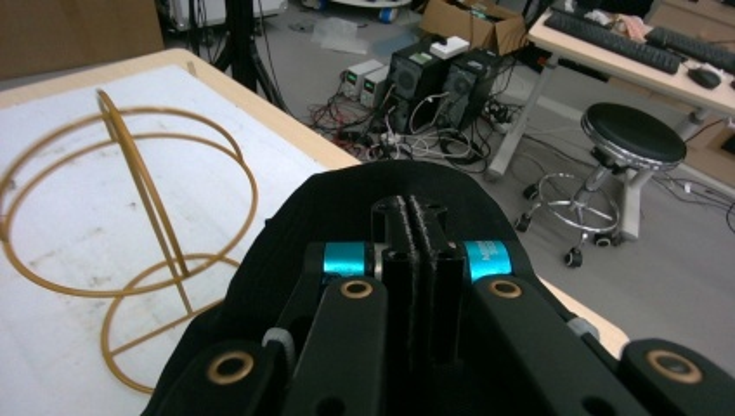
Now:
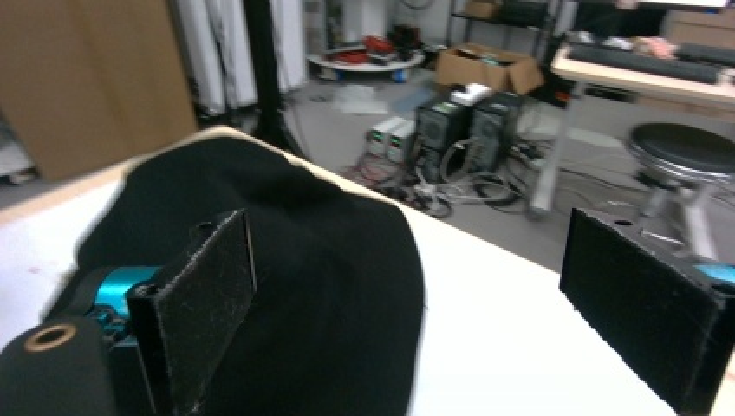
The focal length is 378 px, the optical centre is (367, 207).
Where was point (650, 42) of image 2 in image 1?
[629, 21]
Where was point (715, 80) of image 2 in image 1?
[675, 71]
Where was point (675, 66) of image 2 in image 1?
[643, 51]
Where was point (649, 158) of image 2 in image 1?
[598, 138]
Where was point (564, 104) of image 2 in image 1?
[541, 71]
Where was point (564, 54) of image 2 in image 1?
[543, 21]
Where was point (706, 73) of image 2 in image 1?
[669, 62]
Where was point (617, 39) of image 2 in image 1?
[600, 12]
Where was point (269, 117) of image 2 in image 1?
[240, 42]
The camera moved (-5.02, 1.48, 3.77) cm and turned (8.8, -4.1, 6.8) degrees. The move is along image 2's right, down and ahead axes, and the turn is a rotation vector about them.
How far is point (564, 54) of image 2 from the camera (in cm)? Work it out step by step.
Same point in image 1: (543, 21)
Lens distortion: small
With the camera's turn undone = (543, 21) rotated by (-8.8, 4.1, -6.8) degrees = (545, 64)
Parallax in x = 545 - 564 = -19 px
Pixels from centre = 545 - 367 = 178 px
Depth = (focal length * move right - pixels from centre * move ahead) / parallax = (378 * (-5.02) - 178 * 3.77) / (-19) = (-1897.56 - 671.06) / (-19) = -2568.62 / (-19) = 135.2 cm
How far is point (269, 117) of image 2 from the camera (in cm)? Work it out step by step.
Same point in image 1: (240, 42)
Lens distortion: small
With the camera's turn undone = (240, 42) rotated by (-8.8, 4.1, -6.8) degrees = (261, 123)
Parallax in x = 261 - 269 = -8 px, too small to triangulate
Depth by eye ~ 155.6 cm
